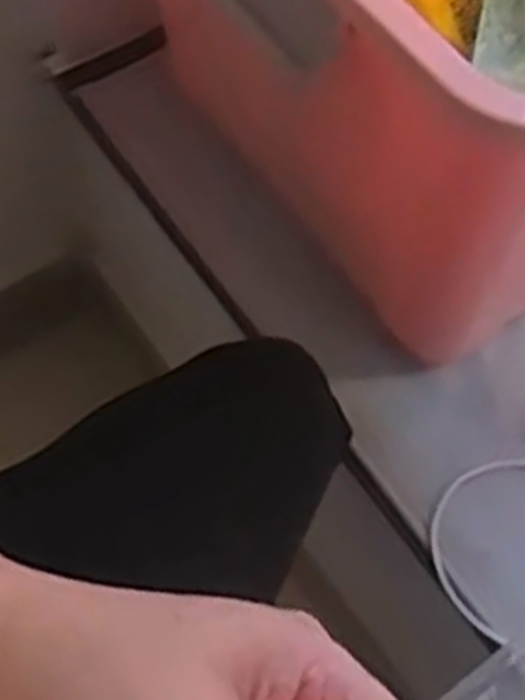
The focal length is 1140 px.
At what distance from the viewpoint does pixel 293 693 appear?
285mm

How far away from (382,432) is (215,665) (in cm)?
42.4

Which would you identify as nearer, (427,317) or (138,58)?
(427,317)

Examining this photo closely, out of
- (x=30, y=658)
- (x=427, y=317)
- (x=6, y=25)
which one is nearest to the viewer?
(x=30, y=658)

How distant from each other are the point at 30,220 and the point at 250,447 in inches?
16.29

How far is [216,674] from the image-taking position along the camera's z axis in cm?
27.3

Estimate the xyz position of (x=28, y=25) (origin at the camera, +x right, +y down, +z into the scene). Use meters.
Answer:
(-0.165, -0.230, 0.806)

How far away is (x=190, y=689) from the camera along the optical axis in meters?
0.268

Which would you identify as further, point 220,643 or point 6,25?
point 6,25

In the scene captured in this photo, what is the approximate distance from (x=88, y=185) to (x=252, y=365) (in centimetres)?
36.8

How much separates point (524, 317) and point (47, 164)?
0.406 metres

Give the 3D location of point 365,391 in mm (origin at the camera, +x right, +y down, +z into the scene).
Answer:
(63, 26, 698)

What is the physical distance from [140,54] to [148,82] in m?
0.055

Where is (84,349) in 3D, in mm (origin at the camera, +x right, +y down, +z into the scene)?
(-173, -1, 1118)

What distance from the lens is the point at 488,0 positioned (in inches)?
25.45

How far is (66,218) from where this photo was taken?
95.8 centimetres

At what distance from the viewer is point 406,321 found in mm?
694

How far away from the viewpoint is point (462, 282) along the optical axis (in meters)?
0.634

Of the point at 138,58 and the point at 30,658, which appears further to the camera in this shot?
the point at 138,58

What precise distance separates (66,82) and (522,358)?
0.370m

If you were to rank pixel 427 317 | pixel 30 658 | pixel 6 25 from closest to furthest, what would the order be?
pixel 30 658, pixel 427 317, pixel 6 25

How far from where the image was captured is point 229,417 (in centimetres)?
61.5

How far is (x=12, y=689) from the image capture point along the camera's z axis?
27.3cm
